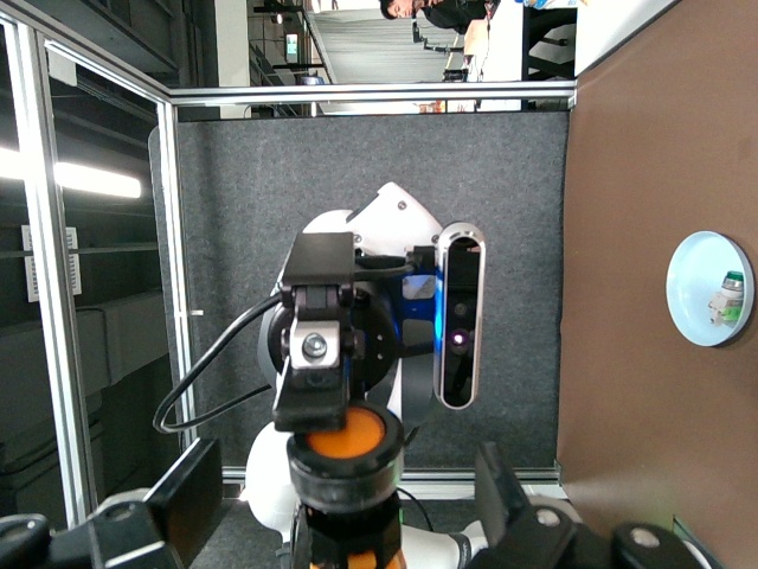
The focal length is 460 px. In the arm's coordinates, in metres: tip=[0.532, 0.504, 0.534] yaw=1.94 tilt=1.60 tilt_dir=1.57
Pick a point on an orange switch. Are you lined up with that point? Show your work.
Orange switch: at (346, 435)
Where the gripper would land if lowered straight down: right of the image
Error right in the image: about -0.015 m
Error up in the image: about -0.007 m
Image right, in the arm's axes = (cos(yaw), sin(yaw)) = (cos(1.94), sin(1.94)) = (-0.361, 0.933)
Image up, in the arm's axes = (-sin(yaw), cos(yaw)) = (-0.933, -0.361)
Move = error right * image right + error up * image up = -0.015 * (-0.361, 0.933) + (-0.007) * (-0.933, -0.361) = (0.012, -0.011) m
Goal = tip + move = (0.532, 0.504) + (0.012, -0.011) = (0.544, 0.493) m
Distance to move = sqrt(0.012^2 + (-0.011)^2) = 0.016 m
Lined up (within 0.02 m)? 0.016 < 0.02, so yes
